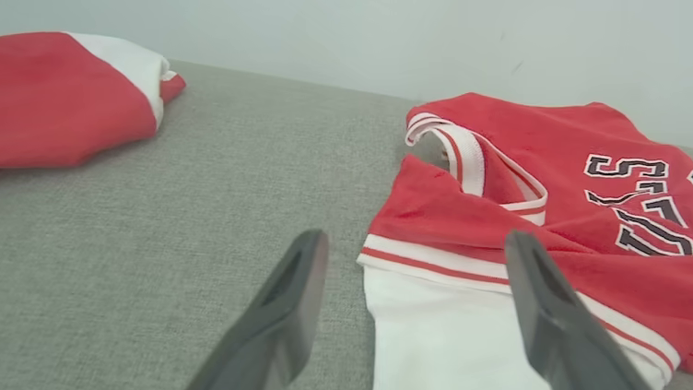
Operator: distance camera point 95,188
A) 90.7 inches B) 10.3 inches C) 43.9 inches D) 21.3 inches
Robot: B
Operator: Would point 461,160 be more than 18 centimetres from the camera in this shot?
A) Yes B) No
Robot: A
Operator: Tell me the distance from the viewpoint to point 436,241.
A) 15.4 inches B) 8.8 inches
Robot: B
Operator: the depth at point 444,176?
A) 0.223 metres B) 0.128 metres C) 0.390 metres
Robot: A
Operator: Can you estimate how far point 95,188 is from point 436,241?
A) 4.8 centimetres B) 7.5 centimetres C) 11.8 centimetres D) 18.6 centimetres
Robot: D
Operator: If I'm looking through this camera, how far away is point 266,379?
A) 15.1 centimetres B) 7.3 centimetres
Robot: B
